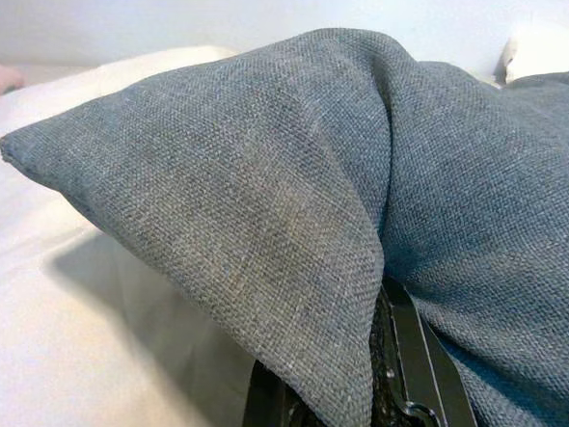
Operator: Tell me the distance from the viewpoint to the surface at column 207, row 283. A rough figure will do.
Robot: Its depth is about 6 centimeters.
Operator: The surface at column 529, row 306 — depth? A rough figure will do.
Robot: I'd estimate 7 centimeters.
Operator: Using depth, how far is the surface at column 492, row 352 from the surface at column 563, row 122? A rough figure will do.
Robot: Somewhere around 7 centimeters.
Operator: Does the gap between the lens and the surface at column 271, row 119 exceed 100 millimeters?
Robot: No
